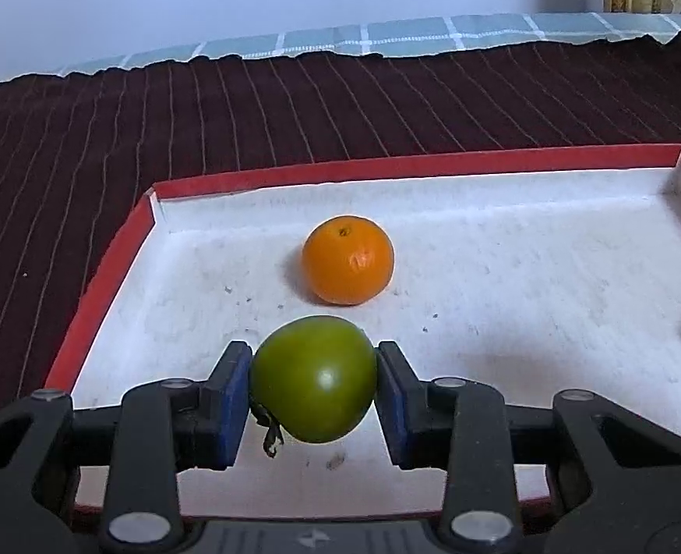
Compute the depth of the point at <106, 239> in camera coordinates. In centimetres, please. 33.2 centimetres.
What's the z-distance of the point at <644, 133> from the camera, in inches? 14.4 inches.
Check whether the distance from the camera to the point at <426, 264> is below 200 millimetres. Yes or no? No.
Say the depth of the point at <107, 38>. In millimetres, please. 861 millimetres.
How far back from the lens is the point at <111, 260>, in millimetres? 267 millimetres.
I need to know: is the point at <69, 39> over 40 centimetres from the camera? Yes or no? Yes.
